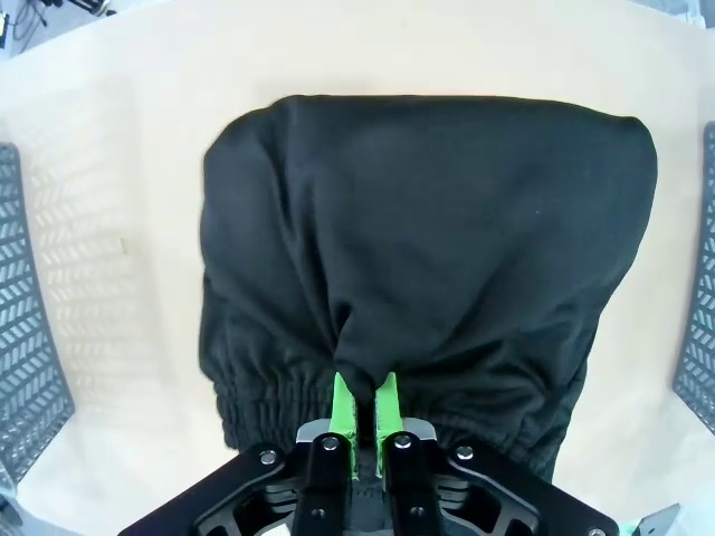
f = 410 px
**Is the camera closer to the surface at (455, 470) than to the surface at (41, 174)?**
Yes.

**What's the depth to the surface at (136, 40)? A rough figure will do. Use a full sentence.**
The camera is separated from the surface at (136, 40) by 9 inches.

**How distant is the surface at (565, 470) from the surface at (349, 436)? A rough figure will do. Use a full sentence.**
A straight line from the surface at (349, 436) to the surface at (565, 470) would be 14 inches long.

